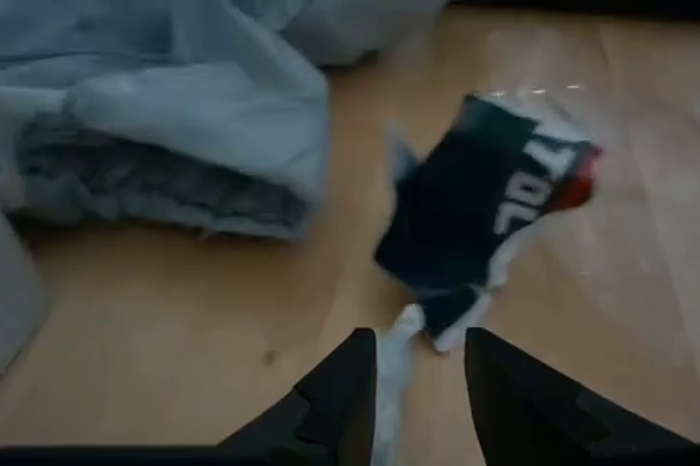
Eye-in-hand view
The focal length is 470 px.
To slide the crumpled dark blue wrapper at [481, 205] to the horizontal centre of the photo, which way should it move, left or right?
left
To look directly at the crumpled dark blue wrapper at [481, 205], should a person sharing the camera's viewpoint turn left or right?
right
